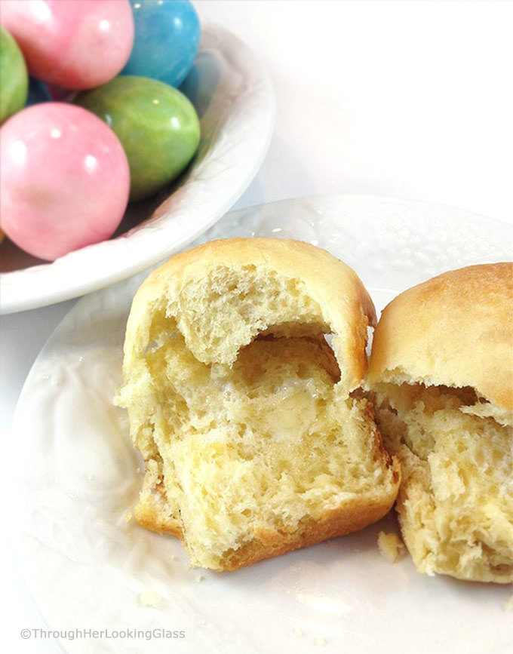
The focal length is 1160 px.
In this photo, of the second dinner roll seen at 253,401 and the green easter egg seen at 147,128, the one closer to the camera is the second dinner roll.
In this photo, of the surface at 402,449 and the surface at 400,38, the one closer to the camera is the surface at 402,449.
The range from the camera to the surface at 432,291 is 29.6 centimetres.
In this image, the depth of the surface at 342,394 is roughly 29.3 centimetres.
As the crow flies, the surface at 342,394 to the green easter egg seen at 147,128 is 11.7 centimetres.
The segment joining the surface at 400,38 and the second dinner roll seen at 253,401 has a length of 24.6 centimetres.
